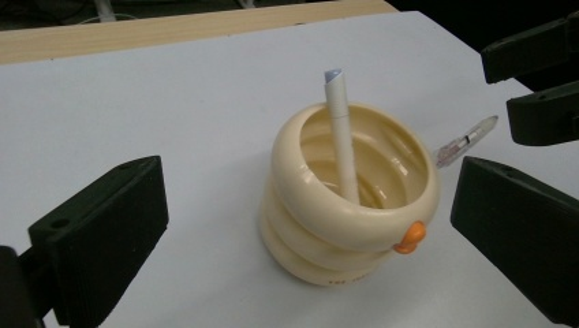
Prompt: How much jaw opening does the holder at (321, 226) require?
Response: Approximately 9.5 cm

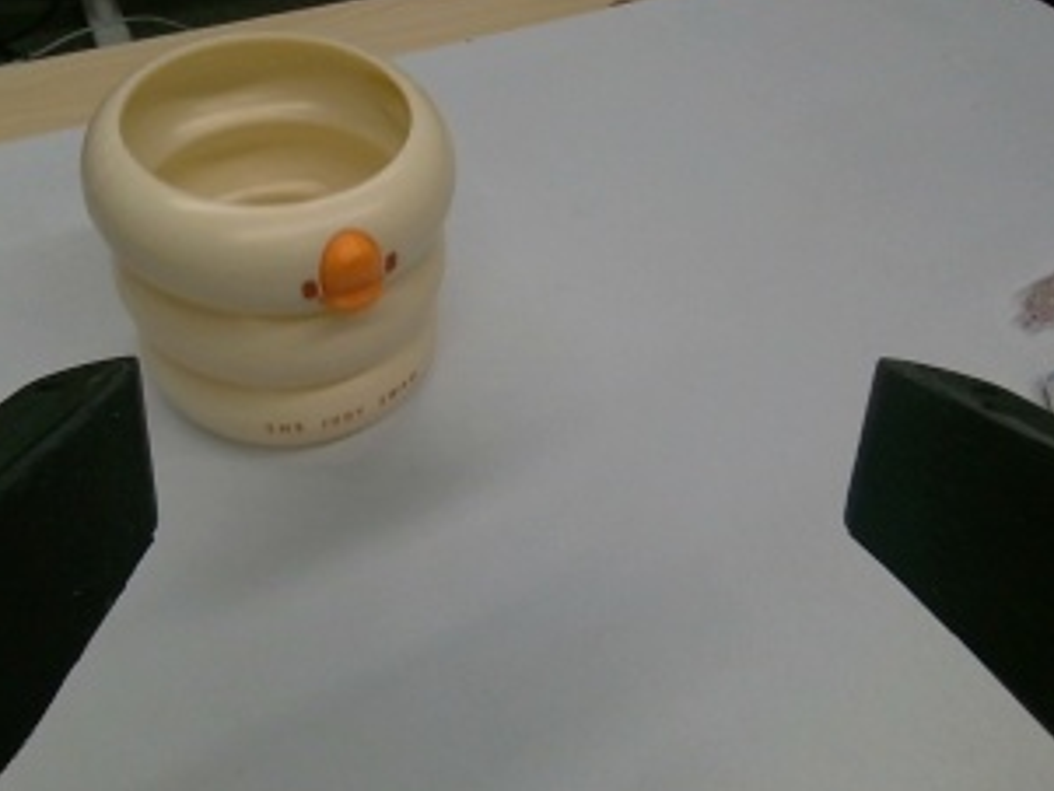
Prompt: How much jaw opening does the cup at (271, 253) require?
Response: Approximately 9.9 cm

